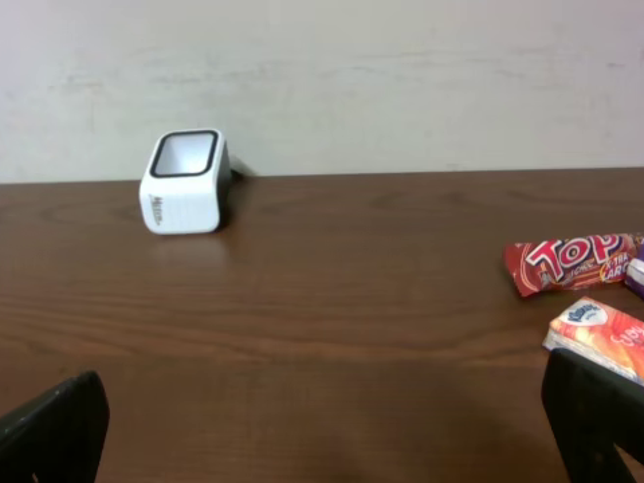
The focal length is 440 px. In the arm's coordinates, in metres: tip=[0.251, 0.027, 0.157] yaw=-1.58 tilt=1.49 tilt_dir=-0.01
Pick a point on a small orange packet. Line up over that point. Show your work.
Small orange packet: pixel (597, 330)
Where the gripper would land: below the picture
Offset right in the picture ≈ 0.181 m
Offset up in the picture ≈ 0.156 m
Picture right, in the arm's axes = (cos(yaw), sin(yaw)) = (cos(-1.58), sin(-1.58)) = (-0.009, -1.000)
Picture up, in the arm's axes = (-sin(yaw), cos(yaw)) = (1.000, -0.009)
Move = offset right · picture right + offset up · picture up = 0.181 · (-0.009, -1.000) + 0.156 · (1.000, -0.009) = (0.154, -0.182) m
Target = tip + move = (0.251, 0.027) + (0.154, -0.182) = (0.405, -0.155) m
Length of the move = √(0.154² + (-0.182)²) = 0.238 m
Lined up before moving (within 0.02 m)? 0.238 ≥ 0.02, so no
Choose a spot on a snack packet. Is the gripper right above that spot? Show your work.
Snack packet: pixel (573, 263)
Where the gripper would land: below the picture
Offset right in the picture ≈ 0.203 m
Offset up in the picture ≈ 0.233 m
Picture right, in the arm's axes = (cos(yaw), sin(yaw)) = (cos(-1.58), sin(-1.58)) = (-0.009, -1.000)
Picture up, in the arm's axes = (-sin(yaw), cos(yaw)) = (1.000, -0.009)
Move = offset right · picture right + offset up · picture up = 0.203 · (-0.009, -1.000) + 0.233 · (1.000, -0.009) = (0.231, -0.205) m
Target = tip + move = (0.251, 0.027) + (0.231, -0.205) = (0.482, -0.178) m
Length of the move = √(0.231² + (-0.205)²) = 0.309 m
Lined up (within 0.02 m)? 0.309 ≥ 0.02, so no
